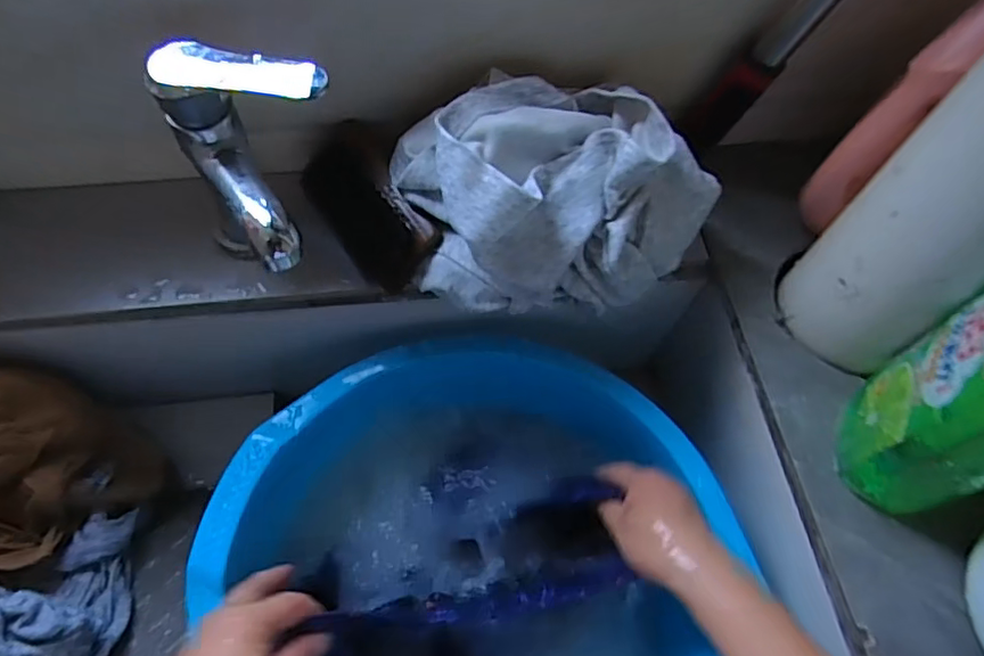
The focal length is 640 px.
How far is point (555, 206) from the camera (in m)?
0.406
